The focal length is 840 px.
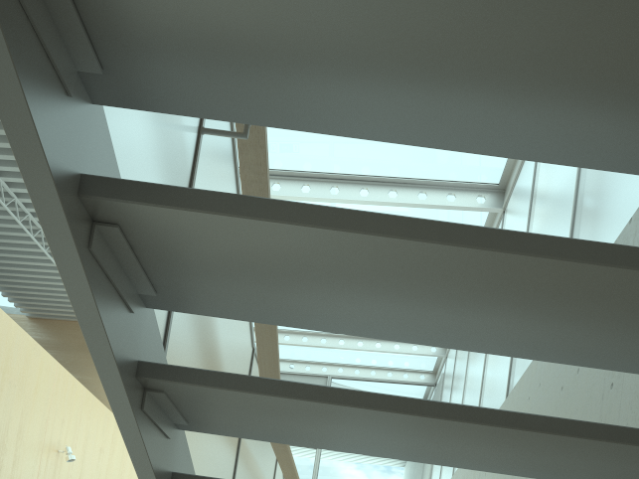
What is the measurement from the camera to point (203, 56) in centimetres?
140

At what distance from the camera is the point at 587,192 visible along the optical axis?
5.16 m

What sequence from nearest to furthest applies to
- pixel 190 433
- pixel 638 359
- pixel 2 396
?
pixel 638 359, pixel 190 433, pixel 2 396

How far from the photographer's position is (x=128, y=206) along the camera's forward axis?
1504mm

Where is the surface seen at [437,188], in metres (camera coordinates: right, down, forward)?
(1.22, -0.49, 9.39)

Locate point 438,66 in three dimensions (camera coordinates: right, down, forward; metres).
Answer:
(0.17, -0.23, 1.33)

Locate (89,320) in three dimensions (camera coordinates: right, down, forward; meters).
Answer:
(-0.43, 0.15, 1.64)

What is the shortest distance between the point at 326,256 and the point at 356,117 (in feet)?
0.75

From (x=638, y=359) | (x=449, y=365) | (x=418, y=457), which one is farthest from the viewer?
(x=449, y=365)

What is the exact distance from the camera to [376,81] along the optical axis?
1388 millimetres

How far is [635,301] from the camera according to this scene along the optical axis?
152 centimetres

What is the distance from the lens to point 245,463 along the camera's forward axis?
374cm

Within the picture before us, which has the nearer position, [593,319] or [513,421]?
[593,319]

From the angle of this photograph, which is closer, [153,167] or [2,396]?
[153,167]

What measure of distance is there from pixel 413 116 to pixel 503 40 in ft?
0.71

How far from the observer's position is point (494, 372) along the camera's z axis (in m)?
7.74

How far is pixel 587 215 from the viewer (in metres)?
5.02

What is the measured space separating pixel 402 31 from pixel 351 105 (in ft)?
0.62

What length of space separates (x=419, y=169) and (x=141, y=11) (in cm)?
791

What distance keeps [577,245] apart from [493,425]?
52cm

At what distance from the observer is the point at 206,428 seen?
224cm

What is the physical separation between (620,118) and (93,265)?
0.90 metres
